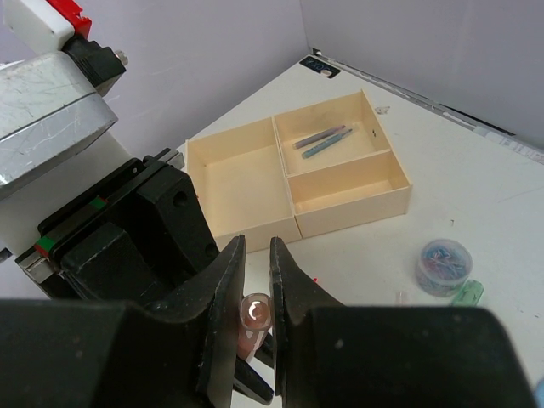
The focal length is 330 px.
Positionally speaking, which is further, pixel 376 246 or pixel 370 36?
pixel 370 36

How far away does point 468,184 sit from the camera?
0.486 metres

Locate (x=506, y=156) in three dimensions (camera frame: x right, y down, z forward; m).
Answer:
(0.351, -0.078, 0.494)

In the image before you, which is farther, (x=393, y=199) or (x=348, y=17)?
(x=348, y=17)

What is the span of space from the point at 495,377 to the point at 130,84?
28.42 inches

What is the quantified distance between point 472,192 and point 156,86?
1.975 ft

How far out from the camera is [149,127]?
2.349 feet

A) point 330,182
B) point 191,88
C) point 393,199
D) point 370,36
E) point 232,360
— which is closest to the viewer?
point 232,360

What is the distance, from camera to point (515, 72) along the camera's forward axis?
493mm

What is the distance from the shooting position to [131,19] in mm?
573

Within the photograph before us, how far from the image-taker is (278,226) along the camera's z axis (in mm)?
467

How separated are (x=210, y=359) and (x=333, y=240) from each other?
441 millimetres

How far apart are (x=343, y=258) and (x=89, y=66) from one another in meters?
0.427

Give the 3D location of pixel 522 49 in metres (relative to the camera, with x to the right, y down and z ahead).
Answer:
(0.353, -0.225, 0.466)

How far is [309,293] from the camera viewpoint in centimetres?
8.5

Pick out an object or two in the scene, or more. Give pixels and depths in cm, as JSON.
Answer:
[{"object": "orange pen", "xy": [255, 313], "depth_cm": 11.7}]

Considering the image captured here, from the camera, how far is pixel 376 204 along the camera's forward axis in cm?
45.3

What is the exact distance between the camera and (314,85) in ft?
2.224
